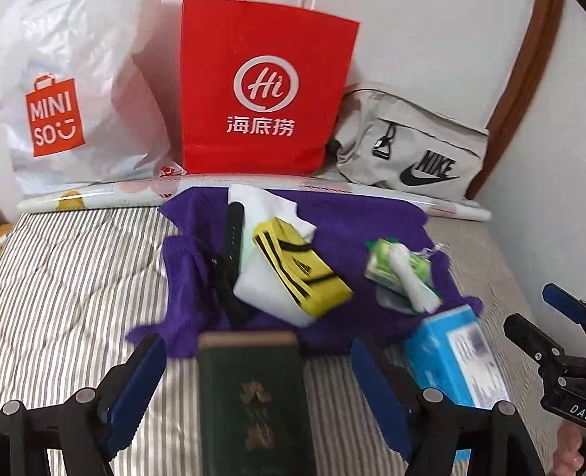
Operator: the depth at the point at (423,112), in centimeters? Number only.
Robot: 41.9
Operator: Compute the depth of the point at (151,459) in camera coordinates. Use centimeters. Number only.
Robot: 16.1
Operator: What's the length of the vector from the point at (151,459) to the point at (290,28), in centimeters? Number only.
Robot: 48.0
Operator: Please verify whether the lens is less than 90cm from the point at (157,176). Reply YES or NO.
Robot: YES
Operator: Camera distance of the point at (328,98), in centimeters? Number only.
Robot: 37.4
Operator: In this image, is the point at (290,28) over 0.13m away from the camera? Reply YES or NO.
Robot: YES
